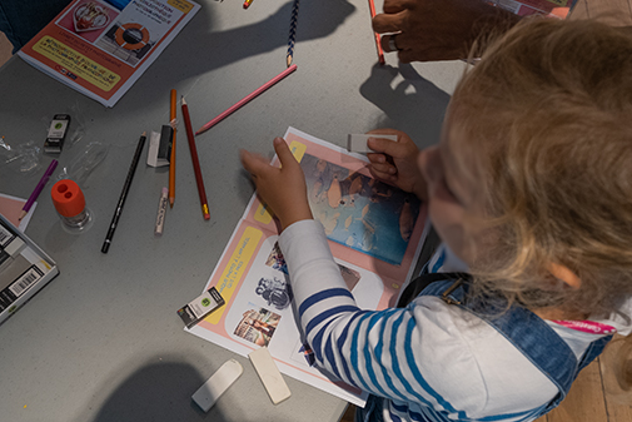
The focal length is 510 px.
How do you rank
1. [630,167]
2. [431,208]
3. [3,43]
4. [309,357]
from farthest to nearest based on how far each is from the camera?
[3,43] → [309,357] → [431,208] → [630,167]

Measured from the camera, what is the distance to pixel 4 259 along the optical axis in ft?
2.37

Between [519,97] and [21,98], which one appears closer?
[519,97]

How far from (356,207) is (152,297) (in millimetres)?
356

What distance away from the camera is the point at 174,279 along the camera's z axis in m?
0.77

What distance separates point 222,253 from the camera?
80 centimetres

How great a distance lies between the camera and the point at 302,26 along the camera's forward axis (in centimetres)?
102

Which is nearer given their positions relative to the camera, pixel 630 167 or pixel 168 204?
pixel 630 167

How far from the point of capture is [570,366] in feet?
2.12

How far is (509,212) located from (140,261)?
0.54 m

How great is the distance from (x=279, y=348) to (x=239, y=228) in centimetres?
20

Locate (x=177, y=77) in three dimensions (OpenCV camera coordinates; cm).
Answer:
(-26, -25, 93)

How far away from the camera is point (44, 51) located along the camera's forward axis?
91 cm

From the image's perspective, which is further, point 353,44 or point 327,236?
point 353,44

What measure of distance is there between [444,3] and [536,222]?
56cm

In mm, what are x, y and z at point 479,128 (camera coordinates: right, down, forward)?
(162, -82, 519)

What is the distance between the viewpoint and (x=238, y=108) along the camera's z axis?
918mm

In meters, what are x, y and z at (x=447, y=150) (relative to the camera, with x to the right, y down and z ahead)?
(0.13, -0.06, 0.50)

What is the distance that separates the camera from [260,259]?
0.81m

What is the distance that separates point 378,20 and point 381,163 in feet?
0.97

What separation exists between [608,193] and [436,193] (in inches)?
5.8

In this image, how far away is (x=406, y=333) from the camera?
66 centimetres

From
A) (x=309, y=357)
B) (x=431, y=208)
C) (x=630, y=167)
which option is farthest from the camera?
(x=309, y=357)
